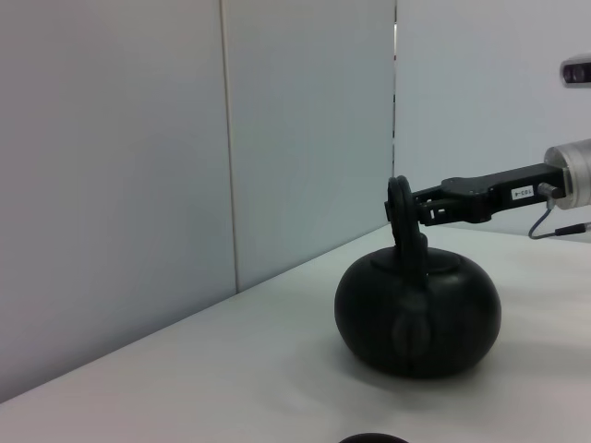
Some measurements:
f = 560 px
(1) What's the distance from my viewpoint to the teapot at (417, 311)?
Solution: About 16.3 in.
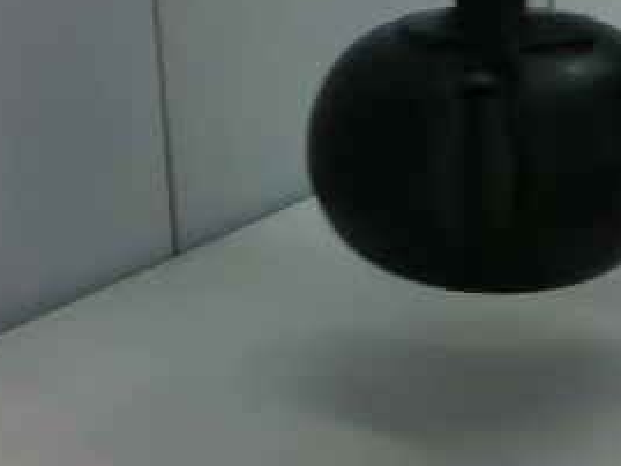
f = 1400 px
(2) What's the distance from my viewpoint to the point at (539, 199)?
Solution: About 16.8 in.
